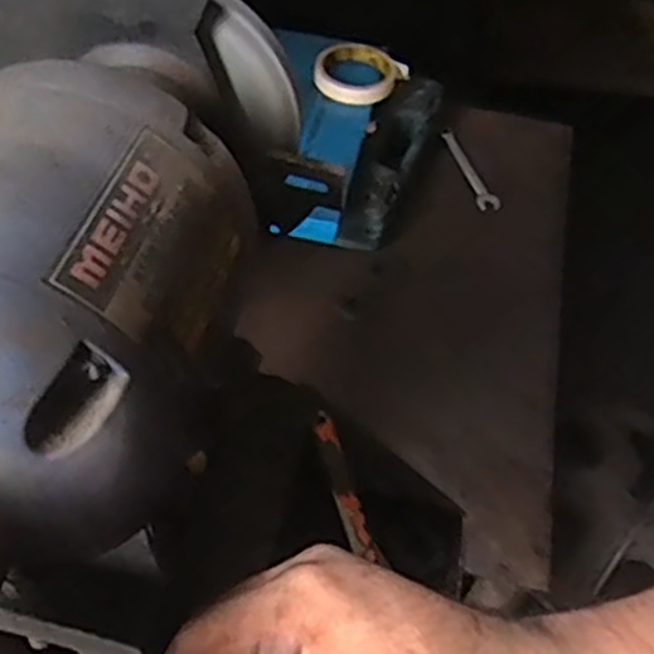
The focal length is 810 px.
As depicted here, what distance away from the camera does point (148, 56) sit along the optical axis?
34.9cm

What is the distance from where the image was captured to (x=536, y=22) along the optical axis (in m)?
2.235

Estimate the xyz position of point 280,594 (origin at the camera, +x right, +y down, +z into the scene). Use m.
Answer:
(-0.015, 0.084, 0.259)

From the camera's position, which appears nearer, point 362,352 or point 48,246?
point 48,246

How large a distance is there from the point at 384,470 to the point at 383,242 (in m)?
0.467

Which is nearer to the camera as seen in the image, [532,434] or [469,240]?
[532,434]

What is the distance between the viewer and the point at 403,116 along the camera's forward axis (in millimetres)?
948

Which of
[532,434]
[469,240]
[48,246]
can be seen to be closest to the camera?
[48,246]

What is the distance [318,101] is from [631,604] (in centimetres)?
72.5

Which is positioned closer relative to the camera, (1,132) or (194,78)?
(1,132)

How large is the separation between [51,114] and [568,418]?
158.3cm

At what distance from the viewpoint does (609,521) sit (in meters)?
1.542

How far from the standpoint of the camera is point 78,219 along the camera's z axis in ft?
0.804

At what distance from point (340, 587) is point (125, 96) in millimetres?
183

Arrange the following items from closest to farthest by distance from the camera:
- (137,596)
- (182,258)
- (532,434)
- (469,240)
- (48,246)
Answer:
(48,246)
(182,258)
(137,596)
(532,434)
(469,240)

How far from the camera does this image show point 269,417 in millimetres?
429

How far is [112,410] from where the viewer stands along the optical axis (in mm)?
235

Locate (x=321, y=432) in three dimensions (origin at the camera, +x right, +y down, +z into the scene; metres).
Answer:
(-0.003, 0.057, 0.445)

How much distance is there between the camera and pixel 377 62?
96.0 centimetres

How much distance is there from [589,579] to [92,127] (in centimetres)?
150.1

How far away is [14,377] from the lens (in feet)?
0.721

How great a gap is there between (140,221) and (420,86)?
81.5cm

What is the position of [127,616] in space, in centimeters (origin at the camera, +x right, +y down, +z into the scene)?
(-8.5, 12.2, 34.6)
